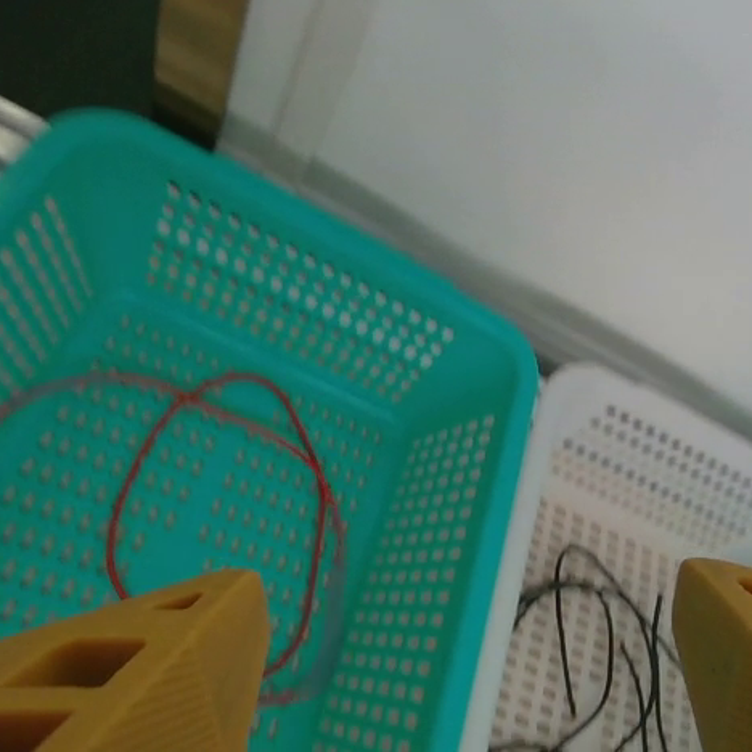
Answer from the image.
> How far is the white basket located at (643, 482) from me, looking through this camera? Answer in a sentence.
Measured from the camera, the white basket located at (643, 482) is 41.7 centimeters away.
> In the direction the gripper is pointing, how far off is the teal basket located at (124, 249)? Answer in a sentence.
Along where the gripper points, the separation between its tips and the teal basket located at (124, 249) is 25.7 centimeters.
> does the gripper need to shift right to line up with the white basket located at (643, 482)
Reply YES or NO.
YES
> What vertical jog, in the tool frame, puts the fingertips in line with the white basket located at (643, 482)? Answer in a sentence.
For the arm to point straight at the white basket located at (643, 482), its up/down shift in the tool frame is 18.3 centimeters down.
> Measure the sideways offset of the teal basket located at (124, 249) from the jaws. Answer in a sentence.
The sideways correction needed to align the end effector with the teal basket located at (124, 249) is 18.3 centimeters to the left.
